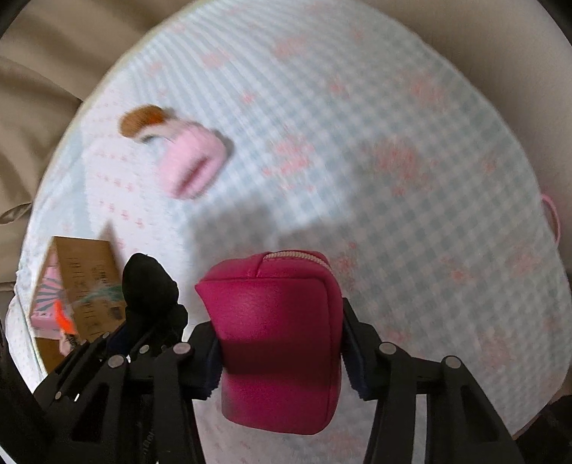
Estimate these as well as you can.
If I'm looking through this camera, how far away is the point at 466,296 (centimeters)? Use a full sentence. The point at 466,296 has a depth from the camera of 15.1 centimeters.
How much distance separates the camera from the point at 322,89 (centimeters)? Use a full sentence. The picture puts the point at 322,89 at a depth of 20.5 centimeters.
Determine whether the point at 367,189 or the point at 213,372 is closer to the camera. Use a full sentence. For the point at 367,189 versus the point at 213,372, closer to the camera is the point at 213,372.
Say the depth of the point at 370,228. Use centimeters. Use a full sentence. Along the camera's viewing axis, the point at 370,228 is 18.2 centimeters out.
What distance separates the point at 267,145 from the camera (centimeters)? Use a full sentence. The point at 267,145 lies at roughly 21.6 centimeters from the camera.
Camera-to-point at 140,196 range (centimeters)? Use a full sentence. From where the picture was taken, the point at 140,196 is about 26.0 centimeters away.
